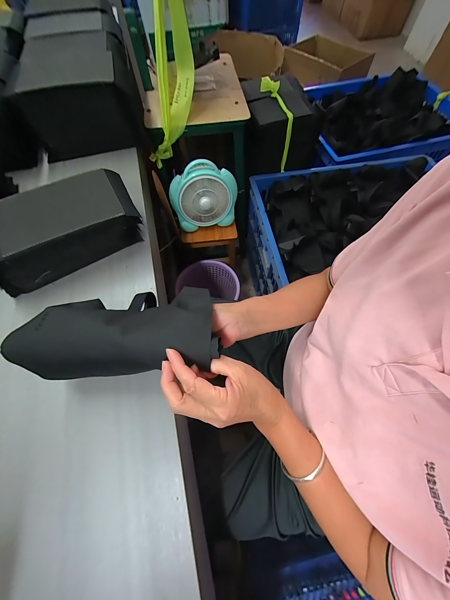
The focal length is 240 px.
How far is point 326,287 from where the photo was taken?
0.40 m

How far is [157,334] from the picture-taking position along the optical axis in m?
0.28

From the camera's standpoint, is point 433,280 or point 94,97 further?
point 94,97

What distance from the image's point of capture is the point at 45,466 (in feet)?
1.21

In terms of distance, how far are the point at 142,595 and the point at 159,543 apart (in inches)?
2.05

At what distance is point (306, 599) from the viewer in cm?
53.4

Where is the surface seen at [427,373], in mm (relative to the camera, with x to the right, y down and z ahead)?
(157, 57, 184)

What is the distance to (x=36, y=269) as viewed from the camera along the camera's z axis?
1.520 feet

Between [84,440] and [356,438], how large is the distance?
15.73 inches

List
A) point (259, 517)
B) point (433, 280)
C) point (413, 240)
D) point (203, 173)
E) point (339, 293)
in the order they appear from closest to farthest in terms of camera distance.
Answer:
point (433, 280)
point (413, 240)
point (339, 293)
point (259, 517)
point (203, 173)

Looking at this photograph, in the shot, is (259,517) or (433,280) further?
(259,517)

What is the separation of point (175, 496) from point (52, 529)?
174 millimetres

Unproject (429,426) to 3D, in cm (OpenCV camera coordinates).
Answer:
(16.6, 10.2, 19.2)

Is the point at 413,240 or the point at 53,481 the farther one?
the point at 53,481

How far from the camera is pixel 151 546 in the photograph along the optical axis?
32.7cm

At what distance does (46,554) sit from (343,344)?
0.49 m

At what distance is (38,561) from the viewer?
0.32m

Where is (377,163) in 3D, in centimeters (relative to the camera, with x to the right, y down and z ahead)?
(64.4, -57.7, 100.2)

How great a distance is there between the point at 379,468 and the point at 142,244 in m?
0.55

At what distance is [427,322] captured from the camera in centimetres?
20.1

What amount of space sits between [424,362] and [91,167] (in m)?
0.82

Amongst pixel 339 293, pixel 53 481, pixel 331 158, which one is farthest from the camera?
pixel 331 158

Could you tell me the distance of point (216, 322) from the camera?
32.4cm
